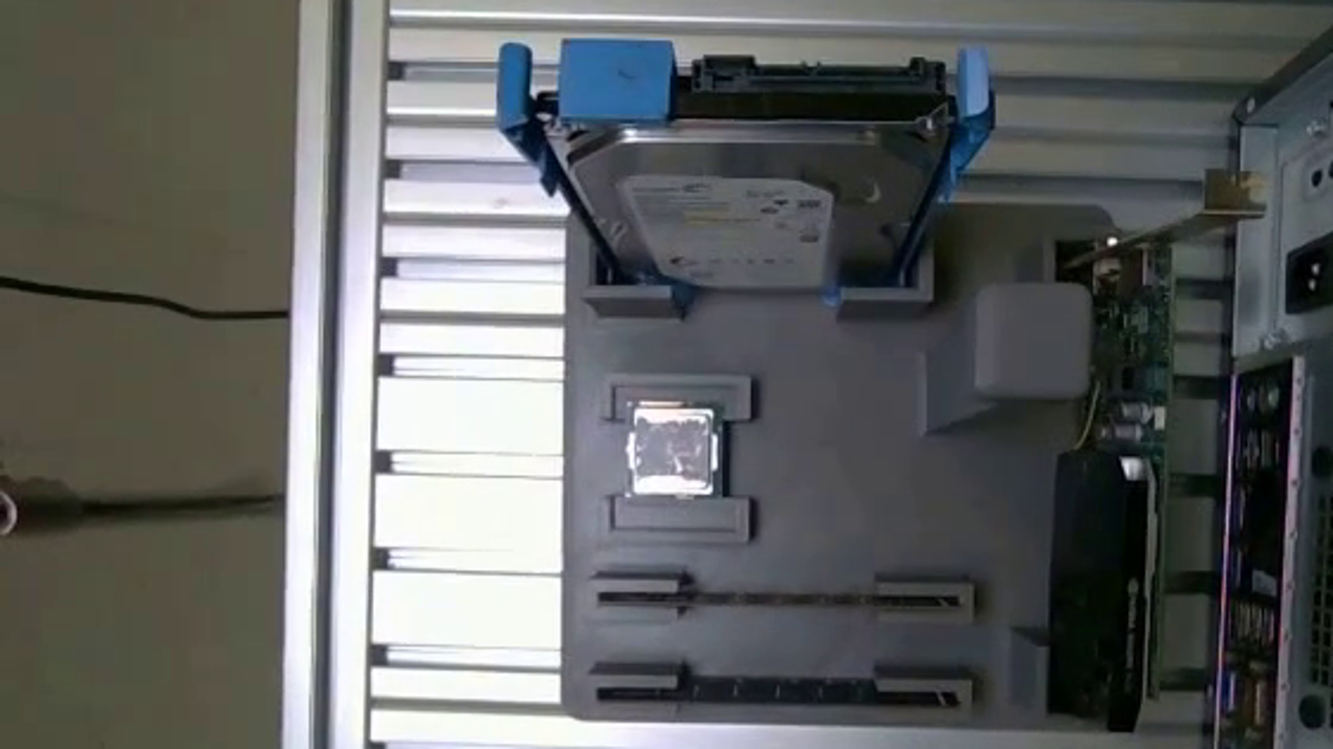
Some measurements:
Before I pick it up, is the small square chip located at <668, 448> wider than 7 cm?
Nope.
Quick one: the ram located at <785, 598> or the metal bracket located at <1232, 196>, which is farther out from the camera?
The ram.
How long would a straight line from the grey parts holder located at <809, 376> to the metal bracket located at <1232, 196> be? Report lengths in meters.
About 0.164 m.
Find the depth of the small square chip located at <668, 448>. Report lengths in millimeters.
About 360 mm.
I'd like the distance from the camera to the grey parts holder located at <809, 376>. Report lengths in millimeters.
About 370 mm.
